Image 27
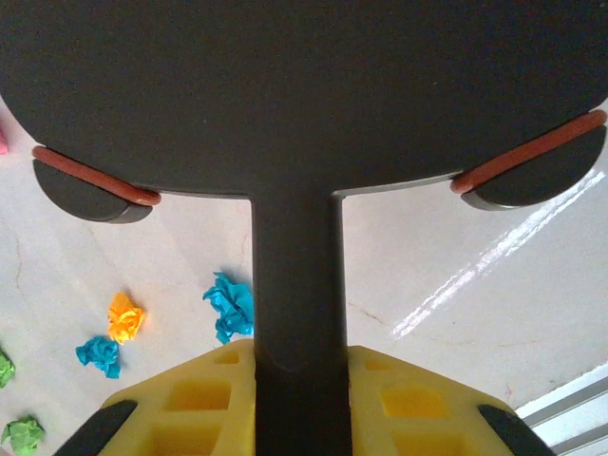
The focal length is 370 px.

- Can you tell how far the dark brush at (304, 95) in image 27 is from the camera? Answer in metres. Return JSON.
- {"value_m": 0.074}
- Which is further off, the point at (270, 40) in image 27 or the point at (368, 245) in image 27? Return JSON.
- {"value": "point at (368, 245) in image 27"}
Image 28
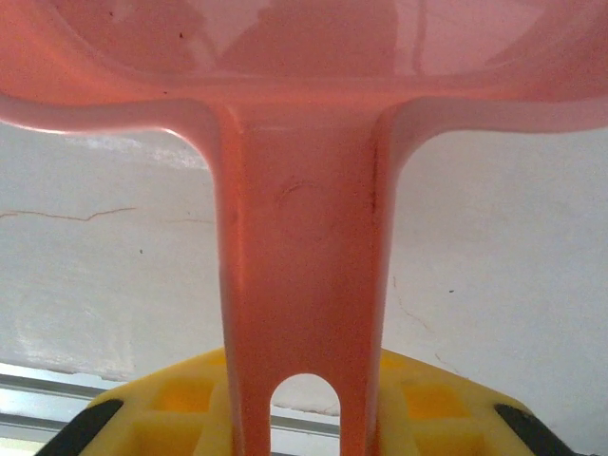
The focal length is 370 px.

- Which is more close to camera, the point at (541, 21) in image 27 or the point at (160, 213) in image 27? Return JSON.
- {"value": "point at (541, 21) in image 27"}
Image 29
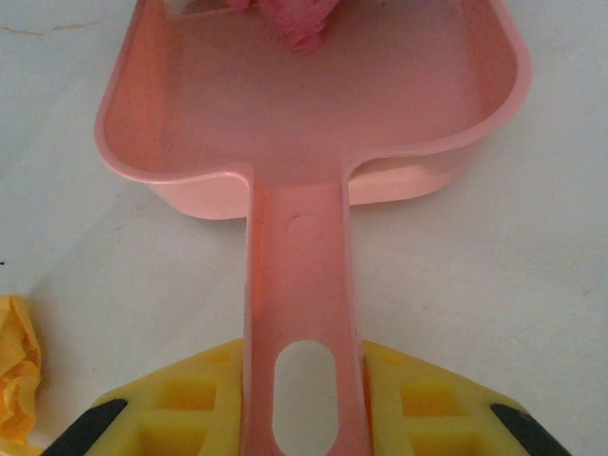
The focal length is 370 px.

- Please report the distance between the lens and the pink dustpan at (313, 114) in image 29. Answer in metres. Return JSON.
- {"value_m": 0.153}
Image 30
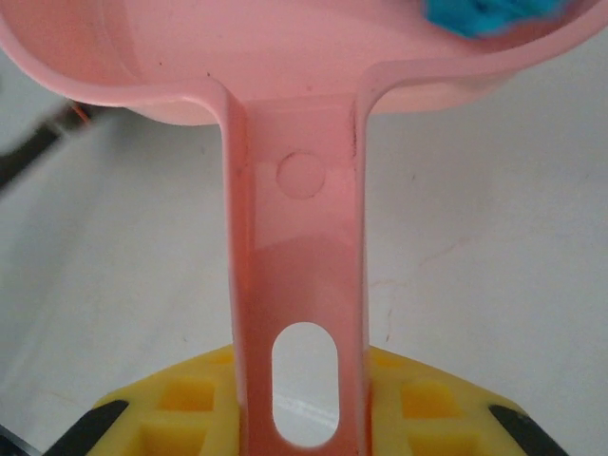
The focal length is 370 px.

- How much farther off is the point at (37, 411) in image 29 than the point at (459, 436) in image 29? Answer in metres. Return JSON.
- {"value_m": 0.076}
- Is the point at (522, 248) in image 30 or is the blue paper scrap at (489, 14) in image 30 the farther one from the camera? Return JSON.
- {"value": "point at (522, 248) in image 30"}
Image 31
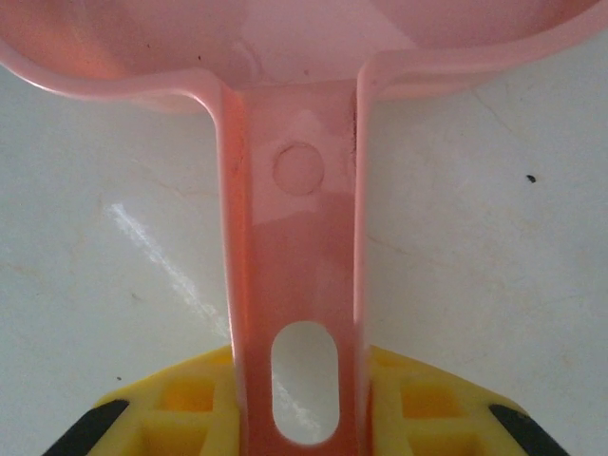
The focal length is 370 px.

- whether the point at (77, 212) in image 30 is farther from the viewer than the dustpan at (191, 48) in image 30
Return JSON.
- {"value": true}
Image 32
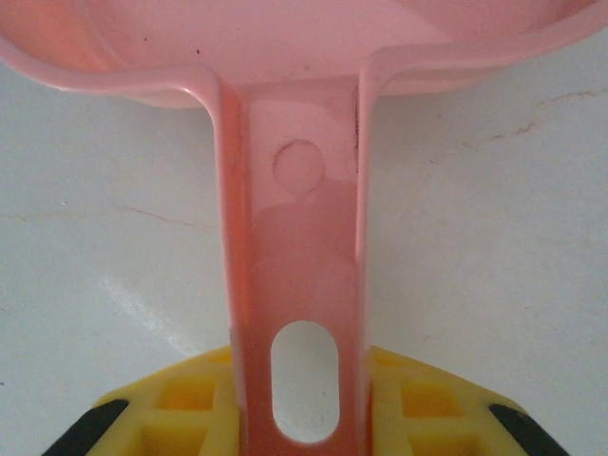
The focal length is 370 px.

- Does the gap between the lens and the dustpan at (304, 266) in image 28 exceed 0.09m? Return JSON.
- {"value": false}
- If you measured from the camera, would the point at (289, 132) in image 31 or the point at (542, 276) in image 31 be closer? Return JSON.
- {"value": "point at (289, 132) in image 31"}
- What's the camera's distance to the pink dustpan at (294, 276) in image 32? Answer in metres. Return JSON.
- {"value_m": 0.074}
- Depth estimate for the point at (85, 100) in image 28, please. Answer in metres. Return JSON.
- {"value_m": 0.072}
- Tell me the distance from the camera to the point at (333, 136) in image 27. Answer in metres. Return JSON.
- {"value_m": 0.074}
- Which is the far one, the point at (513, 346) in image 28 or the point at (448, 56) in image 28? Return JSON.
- {"value": "point at (513, 346) in image 28"}
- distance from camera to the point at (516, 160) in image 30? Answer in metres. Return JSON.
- {"value_m": 0.217}
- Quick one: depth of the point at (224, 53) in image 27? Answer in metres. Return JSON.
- {"value_m": 0.076}
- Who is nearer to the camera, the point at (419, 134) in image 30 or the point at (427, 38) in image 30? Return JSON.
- {"value": "point at (427, 38) in image 30"}
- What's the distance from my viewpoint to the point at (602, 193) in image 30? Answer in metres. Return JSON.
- {"value_m": 0.199}
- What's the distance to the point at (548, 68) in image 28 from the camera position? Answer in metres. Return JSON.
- {"value_m": 0.088}
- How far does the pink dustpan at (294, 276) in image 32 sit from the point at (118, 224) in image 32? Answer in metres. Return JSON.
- {"value_m": 0.086}
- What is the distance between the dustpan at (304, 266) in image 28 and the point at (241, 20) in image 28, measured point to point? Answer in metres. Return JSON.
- {"value_m": 0.064}
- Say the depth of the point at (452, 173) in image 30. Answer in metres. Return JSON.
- {"value_m": 0.230}
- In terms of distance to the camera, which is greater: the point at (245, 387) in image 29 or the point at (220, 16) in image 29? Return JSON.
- {"value": "point at (220, 16) in image 29"}
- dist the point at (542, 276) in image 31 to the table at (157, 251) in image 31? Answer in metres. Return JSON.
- {"value_m": 0.107}
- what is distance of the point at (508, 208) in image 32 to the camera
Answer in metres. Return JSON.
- {"value_m": 0.119}
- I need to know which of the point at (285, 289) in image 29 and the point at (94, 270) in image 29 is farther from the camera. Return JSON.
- {"value": "point at (94, 270) in image 29"}
